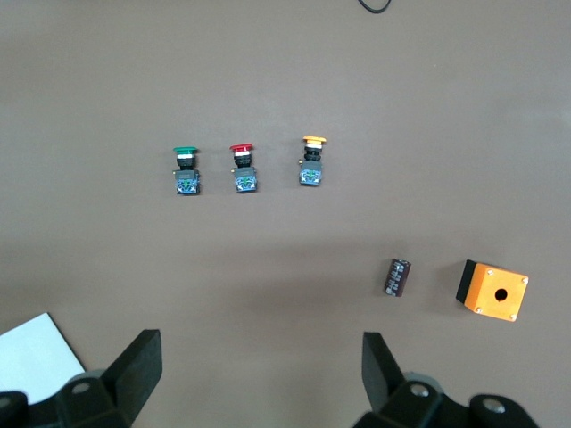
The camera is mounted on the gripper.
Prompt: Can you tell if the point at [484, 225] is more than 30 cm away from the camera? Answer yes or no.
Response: Yes.

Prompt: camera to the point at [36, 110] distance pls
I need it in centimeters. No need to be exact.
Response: About 59 cm.

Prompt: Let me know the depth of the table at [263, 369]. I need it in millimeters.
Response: About 636 mm.

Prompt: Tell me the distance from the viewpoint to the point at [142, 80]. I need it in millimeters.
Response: About 581 mm.

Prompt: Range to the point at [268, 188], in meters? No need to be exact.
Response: About 0.60 m.

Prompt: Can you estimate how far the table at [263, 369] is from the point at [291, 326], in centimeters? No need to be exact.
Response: About 10 cm.

